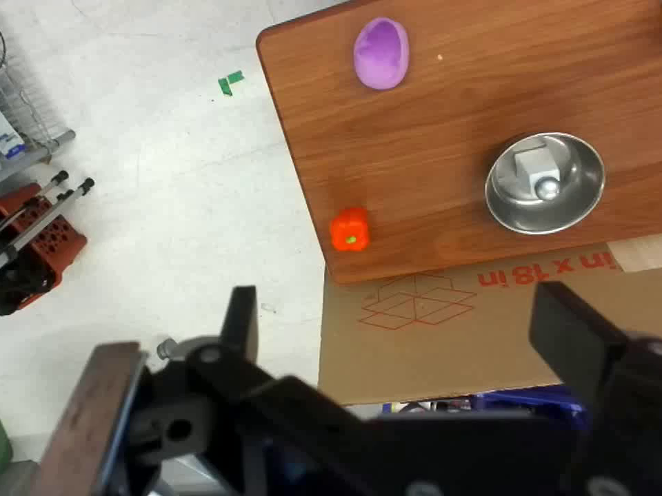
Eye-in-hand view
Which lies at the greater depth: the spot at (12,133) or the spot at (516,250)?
spot at (12,133)
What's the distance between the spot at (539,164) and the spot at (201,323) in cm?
144.3
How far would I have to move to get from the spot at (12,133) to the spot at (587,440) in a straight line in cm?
158.2
